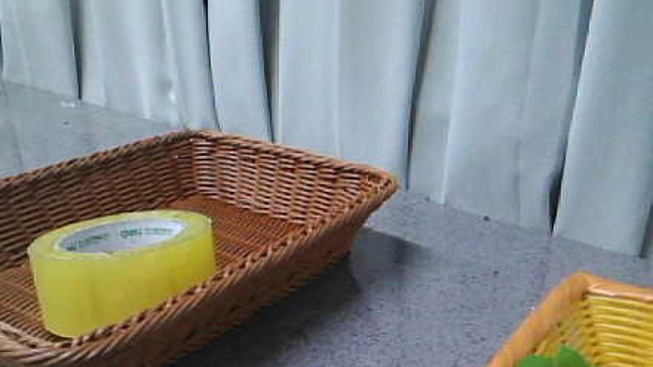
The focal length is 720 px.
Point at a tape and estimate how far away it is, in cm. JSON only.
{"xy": [104, 269], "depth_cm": 41.3}
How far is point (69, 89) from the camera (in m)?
1.040
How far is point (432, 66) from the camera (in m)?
0.714
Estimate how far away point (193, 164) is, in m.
0.686
